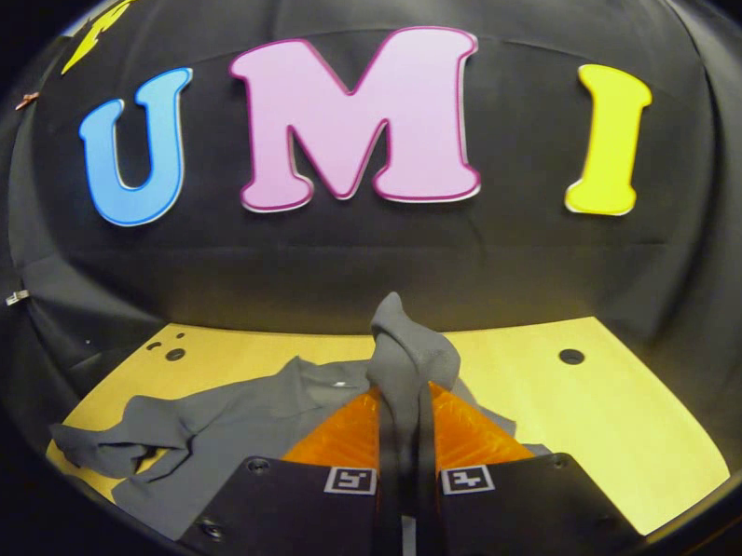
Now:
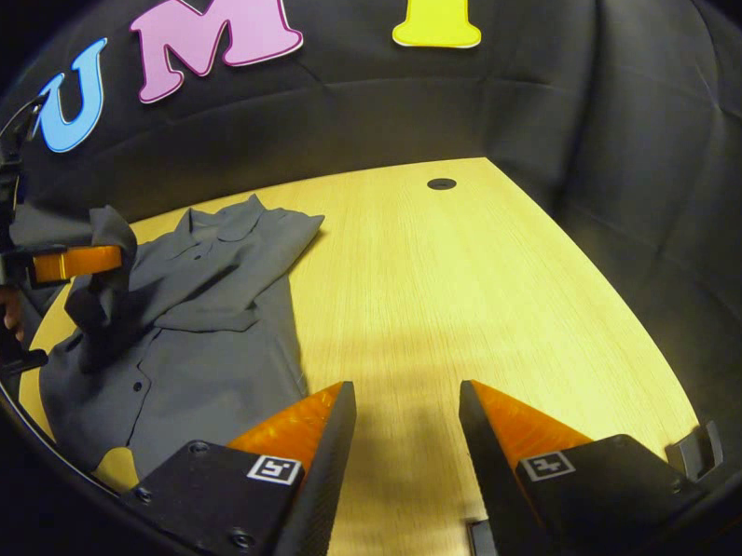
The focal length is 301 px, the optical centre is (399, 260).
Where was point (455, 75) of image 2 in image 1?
[601, 244]
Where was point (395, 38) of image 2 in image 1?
[568, 202]
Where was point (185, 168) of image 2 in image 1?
[286, 298]
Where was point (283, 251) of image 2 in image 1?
hidden
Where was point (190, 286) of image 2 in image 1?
hidden
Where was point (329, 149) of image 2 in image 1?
[465, 309]
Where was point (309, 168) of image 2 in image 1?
[438, 324]
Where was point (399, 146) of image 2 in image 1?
[532, 310]
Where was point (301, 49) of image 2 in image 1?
[473, 198]
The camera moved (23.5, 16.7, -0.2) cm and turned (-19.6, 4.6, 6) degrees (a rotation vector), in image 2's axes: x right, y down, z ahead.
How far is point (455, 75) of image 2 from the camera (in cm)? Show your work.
In image 1: (601, 244)
Lens distortion: too large to triangulate
Estimated depth ≈ 48.1 cm
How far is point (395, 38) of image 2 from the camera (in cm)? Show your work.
In image 1: (568, 202)
Lens distortion: too large to triangulate
Estimated depth ≈ 40.1 cm
